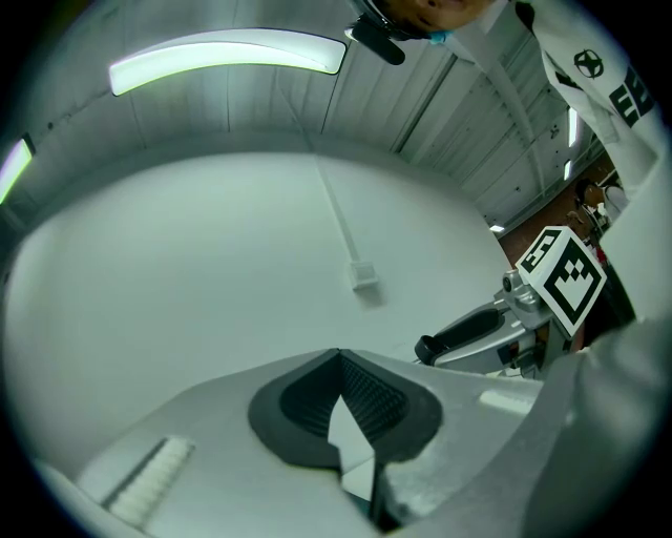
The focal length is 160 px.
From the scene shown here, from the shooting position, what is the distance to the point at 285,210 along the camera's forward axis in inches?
23.14

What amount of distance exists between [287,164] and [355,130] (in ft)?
2.641

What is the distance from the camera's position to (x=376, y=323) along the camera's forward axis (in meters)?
0.497

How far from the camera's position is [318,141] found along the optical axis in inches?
37.73

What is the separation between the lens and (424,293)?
0.617 metres

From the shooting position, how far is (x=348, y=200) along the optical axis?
725 mm

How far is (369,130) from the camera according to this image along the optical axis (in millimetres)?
1085

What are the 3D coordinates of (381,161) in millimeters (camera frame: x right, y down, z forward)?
(347, -869, 1093)

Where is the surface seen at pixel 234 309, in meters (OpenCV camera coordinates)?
(-0.287, 0.108, 0.389)

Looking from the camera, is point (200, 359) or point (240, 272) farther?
point (240, 272)

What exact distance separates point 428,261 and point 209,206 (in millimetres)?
997

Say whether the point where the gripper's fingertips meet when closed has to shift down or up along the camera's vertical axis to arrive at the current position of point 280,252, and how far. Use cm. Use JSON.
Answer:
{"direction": "up", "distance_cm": 11.2}

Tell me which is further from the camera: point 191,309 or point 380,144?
point 380,144

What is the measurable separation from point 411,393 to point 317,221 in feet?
2.037

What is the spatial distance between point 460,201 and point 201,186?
2.123 m

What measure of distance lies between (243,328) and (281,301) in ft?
0.431

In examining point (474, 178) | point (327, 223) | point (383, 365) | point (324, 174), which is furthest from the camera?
point (474, 178)

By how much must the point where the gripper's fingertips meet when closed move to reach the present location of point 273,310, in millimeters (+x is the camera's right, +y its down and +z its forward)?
(-190, 60, 313)

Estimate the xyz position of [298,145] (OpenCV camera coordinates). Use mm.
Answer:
(-254, -811, 858)

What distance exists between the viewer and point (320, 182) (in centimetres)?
73.0

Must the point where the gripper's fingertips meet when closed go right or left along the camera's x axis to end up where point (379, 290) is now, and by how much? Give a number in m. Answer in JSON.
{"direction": "right", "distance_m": 0.141}

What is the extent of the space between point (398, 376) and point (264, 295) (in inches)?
17.34

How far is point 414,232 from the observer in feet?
2.562

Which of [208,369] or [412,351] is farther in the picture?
[412,351]

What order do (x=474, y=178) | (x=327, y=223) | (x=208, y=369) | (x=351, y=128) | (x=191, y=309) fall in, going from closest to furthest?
(x=208, y=369), (x=191, y=309), (x=327, y=223), (x=351, y=128), (x=474, y=178)

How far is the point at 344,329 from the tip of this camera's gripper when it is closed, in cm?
37.0

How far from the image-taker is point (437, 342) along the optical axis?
180mm
